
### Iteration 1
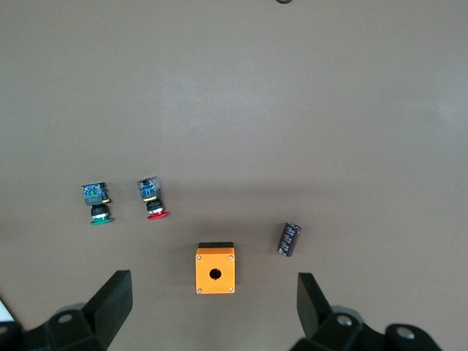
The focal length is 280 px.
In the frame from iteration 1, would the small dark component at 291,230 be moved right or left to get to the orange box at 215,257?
left
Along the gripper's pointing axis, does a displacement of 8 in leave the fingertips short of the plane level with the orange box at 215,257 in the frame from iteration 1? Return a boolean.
True

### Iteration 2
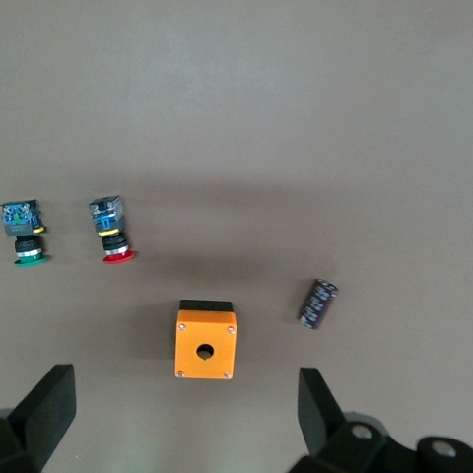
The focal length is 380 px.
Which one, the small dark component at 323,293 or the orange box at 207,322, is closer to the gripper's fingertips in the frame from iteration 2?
orange box
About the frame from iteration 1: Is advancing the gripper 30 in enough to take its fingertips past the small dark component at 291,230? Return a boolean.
True
